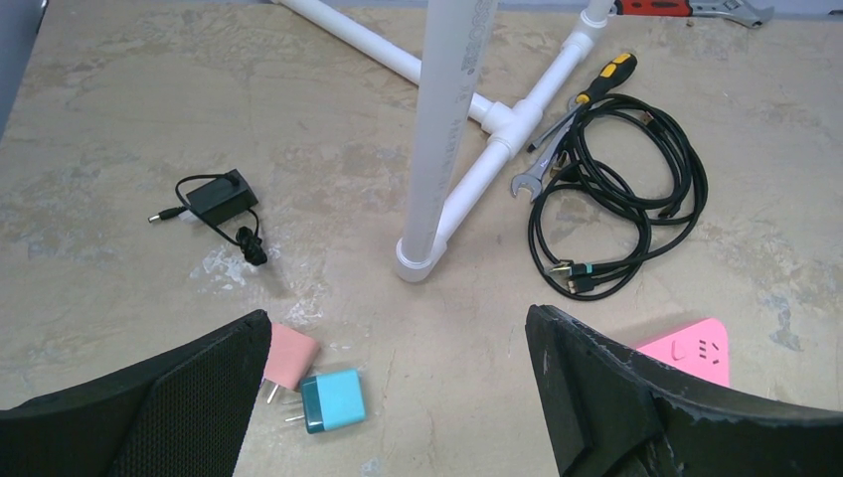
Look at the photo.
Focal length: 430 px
Would sliding the pink triangular socket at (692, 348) rightward in the image start closing the horizontal gap to the teal plug? Answer: no
To push the pink triangular socket off the farther of the photo's left and right edges, which side of it do I poke, right or left? Answer: right
